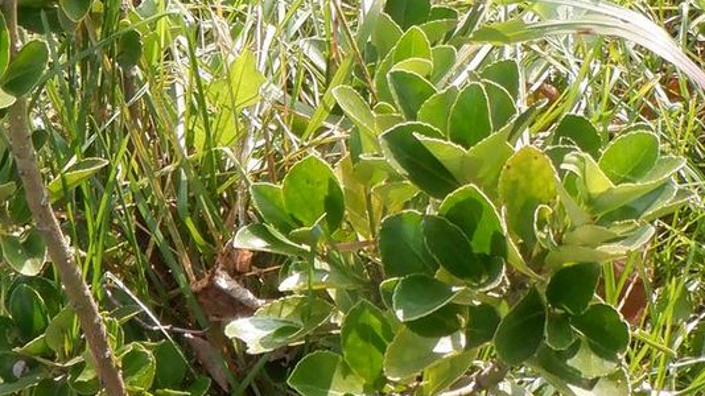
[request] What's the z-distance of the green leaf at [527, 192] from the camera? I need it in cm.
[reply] 71.0 centimetres.
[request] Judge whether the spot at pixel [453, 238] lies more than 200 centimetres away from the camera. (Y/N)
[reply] N.
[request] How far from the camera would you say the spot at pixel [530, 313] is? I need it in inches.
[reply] 28.0 inches.
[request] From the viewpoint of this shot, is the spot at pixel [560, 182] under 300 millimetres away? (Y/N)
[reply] N.
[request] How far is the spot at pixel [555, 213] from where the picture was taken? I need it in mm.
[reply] 721 millimetres.
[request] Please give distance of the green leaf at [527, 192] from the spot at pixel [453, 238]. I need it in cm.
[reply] 3.5 centimetres.
